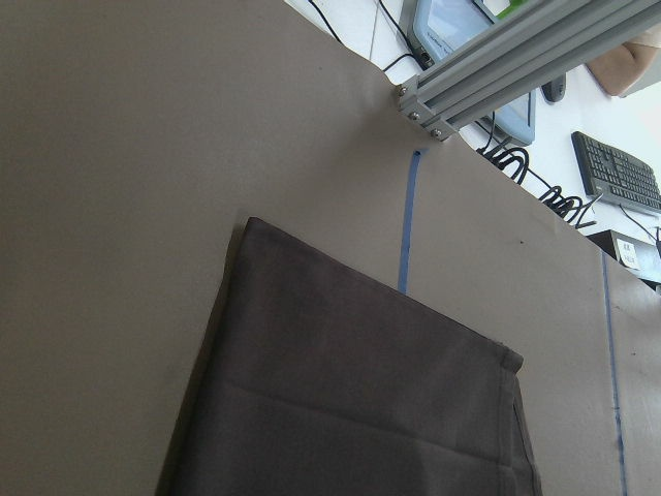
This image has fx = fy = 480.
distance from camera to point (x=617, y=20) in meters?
0.34 metres
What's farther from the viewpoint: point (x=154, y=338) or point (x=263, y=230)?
point (x=263, y=230)
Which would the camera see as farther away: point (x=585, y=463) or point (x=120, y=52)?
point (x=585, y=463)
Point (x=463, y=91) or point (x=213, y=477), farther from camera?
point (x=463, y=91)
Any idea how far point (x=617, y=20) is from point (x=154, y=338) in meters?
0.38 metres
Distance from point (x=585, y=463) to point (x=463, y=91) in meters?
0.42 metres
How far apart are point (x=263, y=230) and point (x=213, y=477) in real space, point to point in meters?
0.16 metres
